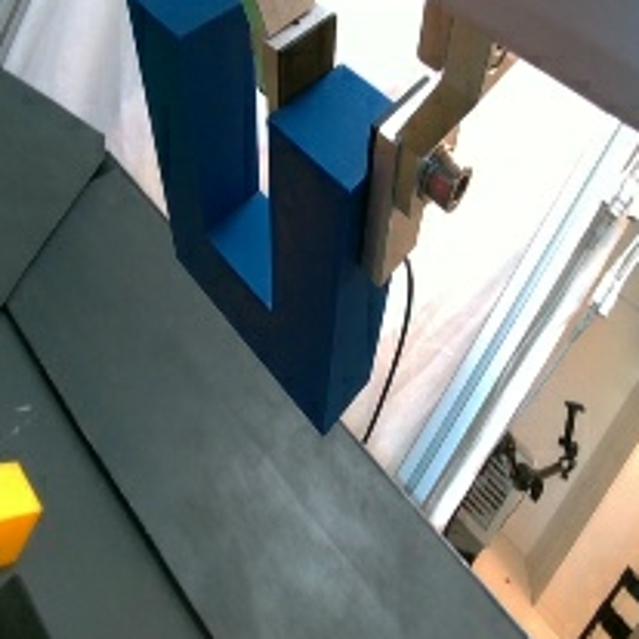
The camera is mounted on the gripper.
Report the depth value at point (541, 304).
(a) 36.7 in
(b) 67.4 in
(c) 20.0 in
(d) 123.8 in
c
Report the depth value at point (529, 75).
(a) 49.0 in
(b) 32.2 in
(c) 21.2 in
c
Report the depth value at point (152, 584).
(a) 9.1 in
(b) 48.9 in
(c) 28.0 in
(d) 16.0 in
d
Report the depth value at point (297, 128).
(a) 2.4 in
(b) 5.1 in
b
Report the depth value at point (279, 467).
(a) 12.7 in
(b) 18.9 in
b
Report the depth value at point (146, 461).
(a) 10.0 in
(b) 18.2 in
b
